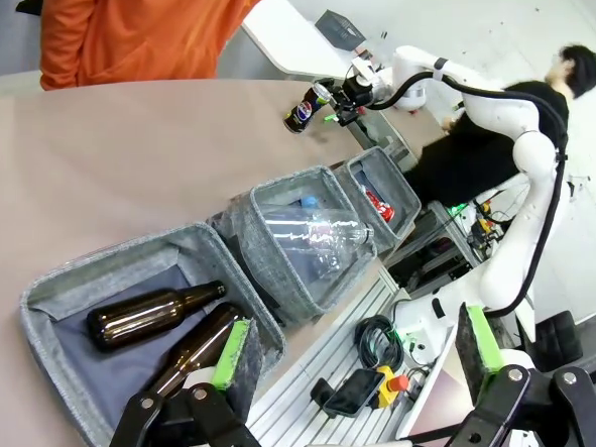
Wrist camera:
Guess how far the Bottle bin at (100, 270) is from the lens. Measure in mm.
396 millimetres.
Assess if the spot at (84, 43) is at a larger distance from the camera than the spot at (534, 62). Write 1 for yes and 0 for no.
0
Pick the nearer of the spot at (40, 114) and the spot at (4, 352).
The spot at (4, 352).
